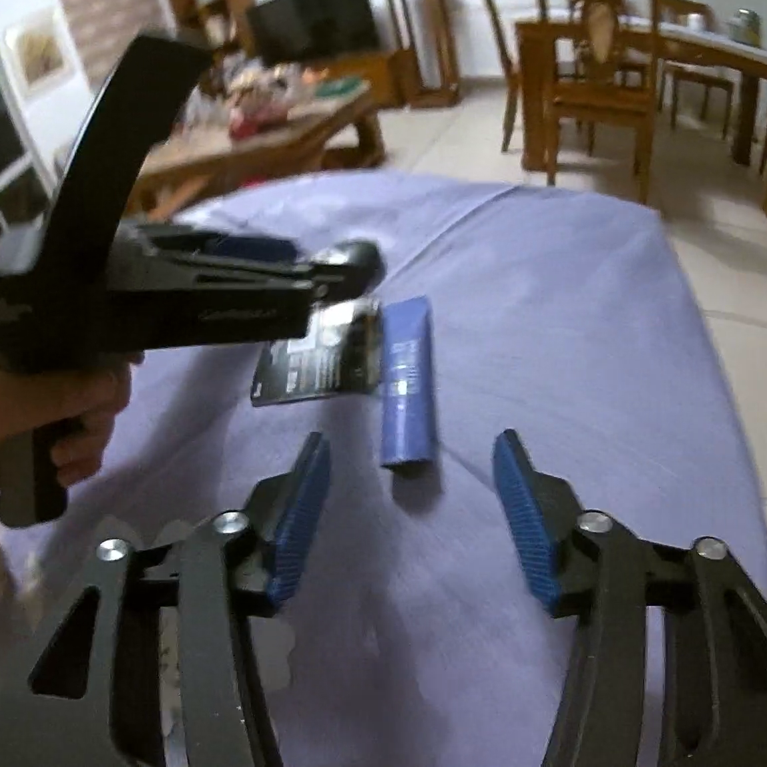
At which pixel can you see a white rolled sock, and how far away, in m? White rolled sock not found
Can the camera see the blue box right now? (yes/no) Yes
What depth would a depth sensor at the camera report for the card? 0.204 metres
